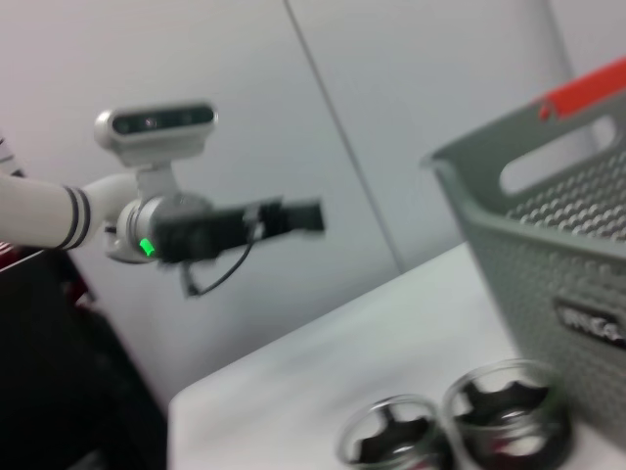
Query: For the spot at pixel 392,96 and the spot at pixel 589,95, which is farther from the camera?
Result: spot at pixel 392,96
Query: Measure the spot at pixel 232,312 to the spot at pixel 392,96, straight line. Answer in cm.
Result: 37.9
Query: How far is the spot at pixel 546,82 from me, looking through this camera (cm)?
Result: 86.6
